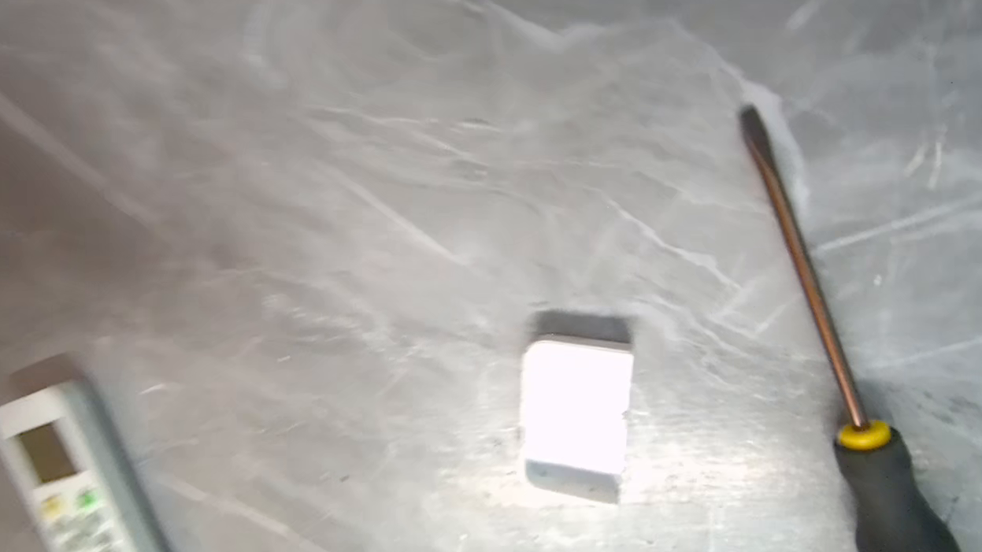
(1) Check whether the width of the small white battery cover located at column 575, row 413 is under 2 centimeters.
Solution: No.
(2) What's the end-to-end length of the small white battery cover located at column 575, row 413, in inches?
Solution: It's 2.3 inches long.
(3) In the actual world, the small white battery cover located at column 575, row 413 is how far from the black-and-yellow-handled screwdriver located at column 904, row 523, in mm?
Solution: It's about 102 millimeters.
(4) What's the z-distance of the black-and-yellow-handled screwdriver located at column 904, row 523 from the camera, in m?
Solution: The camera is 0.157 meters from the black-and-yellow-handled screwdriver located at column 904, row 523.
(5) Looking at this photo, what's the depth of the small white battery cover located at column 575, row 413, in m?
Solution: I'd estimate 0.193 meters.
